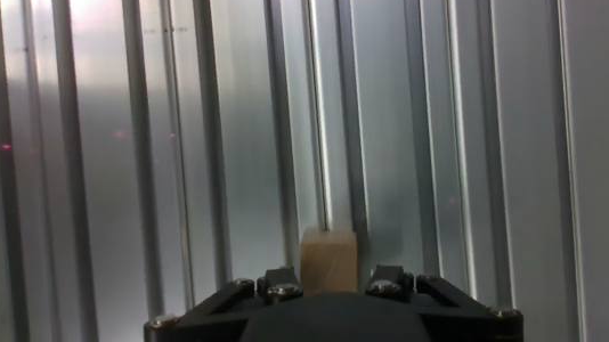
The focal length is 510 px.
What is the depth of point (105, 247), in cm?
29.8
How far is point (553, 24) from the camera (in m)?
0.292
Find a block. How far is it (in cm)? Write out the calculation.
Pixel: (329, 262)
Endpoints: (301, 261), (357, 261)
Size in pixels = 357 − 301 = 56 px
Real size ≈ 2.9 cm
Distance from the camera = focal length × real size ÷ size in pixels = 510 × 2.9 ÷ 56 = 26.4 cm
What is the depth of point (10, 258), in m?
0.299
